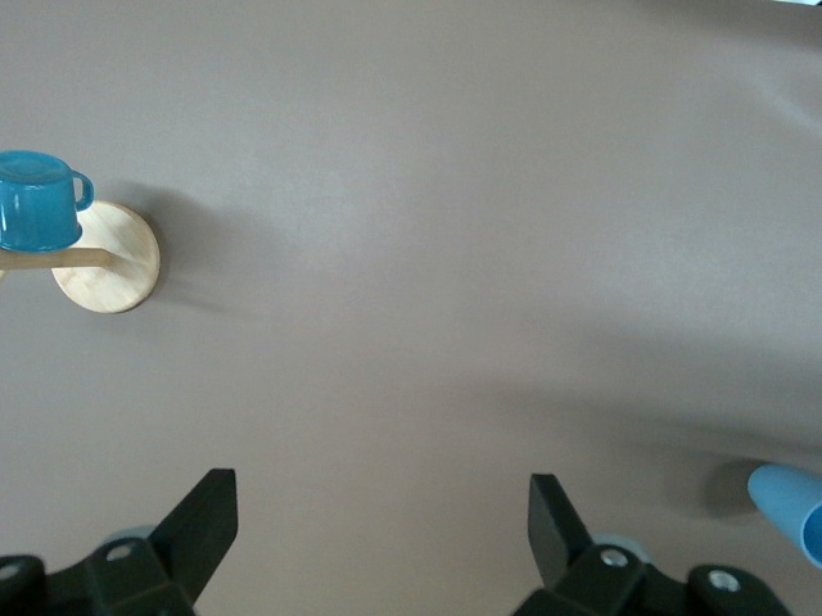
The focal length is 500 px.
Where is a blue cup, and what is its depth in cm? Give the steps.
Location: (41, 205)
Opposite edges: (46, 154), (46, 250)
Apparent size = 250 - 154 = 96 px
Actual size ≈ 8.8 cm
Distance = focal length · actual size / apparent size = 500 · 8.8 / 96 = 45.8 cm
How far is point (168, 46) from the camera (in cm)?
56.0
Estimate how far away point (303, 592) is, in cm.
62.9
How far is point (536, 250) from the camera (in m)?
0.565
